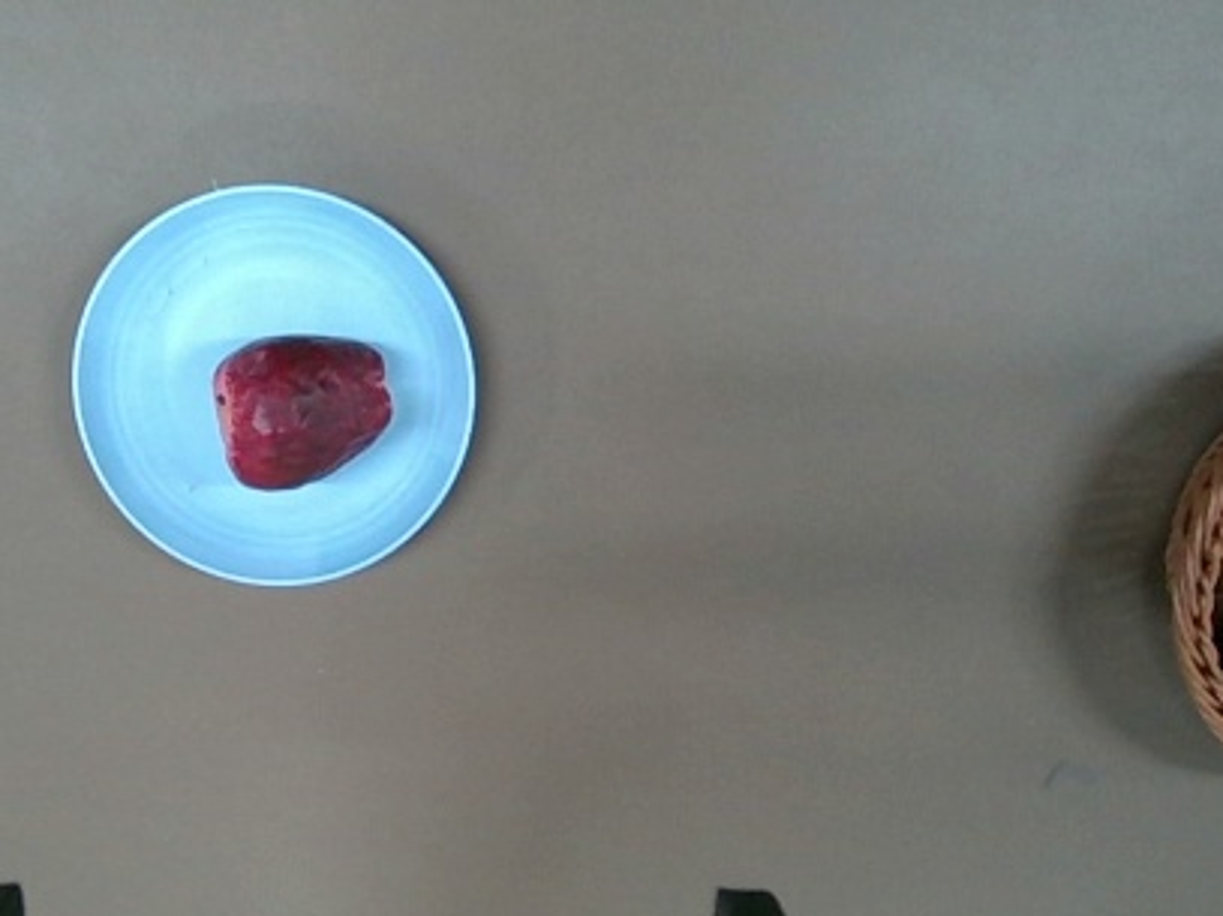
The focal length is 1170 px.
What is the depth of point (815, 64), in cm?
55.7
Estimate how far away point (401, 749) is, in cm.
64.6
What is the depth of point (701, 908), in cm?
66.7
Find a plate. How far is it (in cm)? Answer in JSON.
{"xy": [247, 262], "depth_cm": 57.6}
